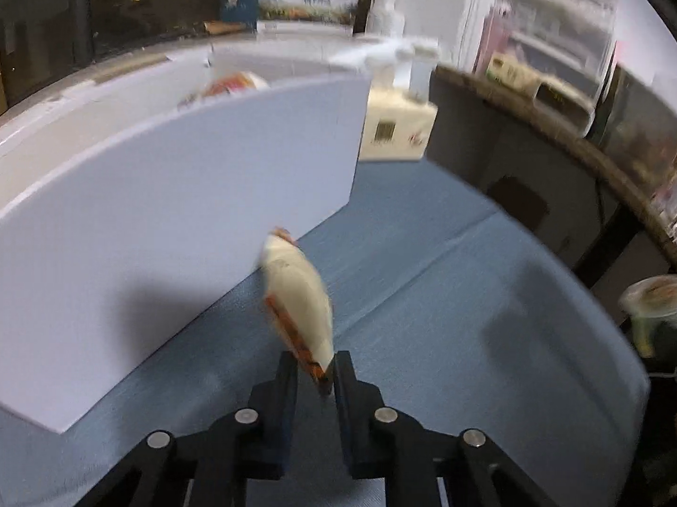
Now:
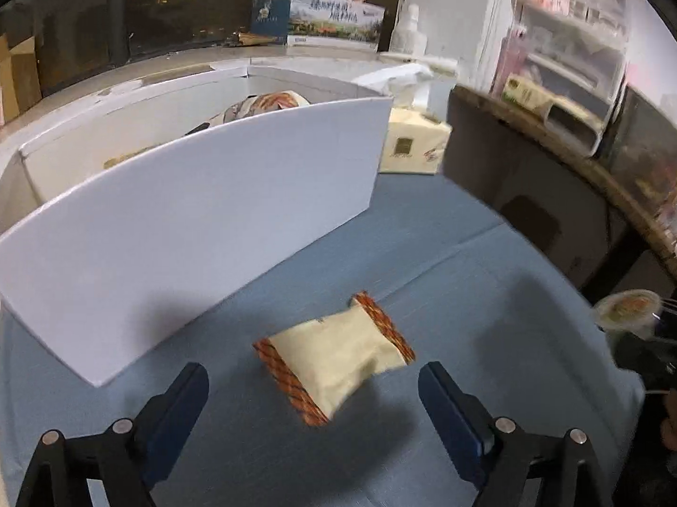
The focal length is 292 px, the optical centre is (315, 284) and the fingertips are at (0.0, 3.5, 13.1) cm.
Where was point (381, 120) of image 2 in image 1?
[357, 102]
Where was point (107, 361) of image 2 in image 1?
[70, 403]
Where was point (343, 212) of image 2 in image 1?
[321, 209]
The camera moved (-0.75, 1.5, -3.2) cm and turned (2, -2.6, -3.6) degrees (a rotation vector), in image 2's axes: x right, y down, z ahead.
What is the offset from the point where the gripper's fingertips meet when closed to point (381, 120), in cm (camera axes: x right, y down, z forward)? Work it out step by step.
Match in image 1: (357, 102)
Lens distortion: too large to triangulate
Estimated depth ≈ 20.2 cm
Right of the camera ≈ 5.3 cm
Down from the camera ≈ -13.1 cm
Offset = (right, down, depth) − fingertips = (5.3, -13.1, 20.2) − (0.0, 3.5, 13.1) = (5.3, -16.6, 7.1) cm
Between the fingers? no
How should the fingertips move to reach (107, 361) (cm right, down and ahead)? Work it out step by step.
Match in image 1: (70, 403)
Lens distortion: too large to triangulate
Estimated depth ≈ 13.9 cm
Right of the camera ≈ -12.6 cm
Down from the camera ≈ 4.6 cm
Offset = (right, down, depth) − fingertips = (-12.6, 4.6, 13.9) − (0.0, 3.5, 13.1) = (-12.6, 1.1, 0.8) cm
Between the fingers? no
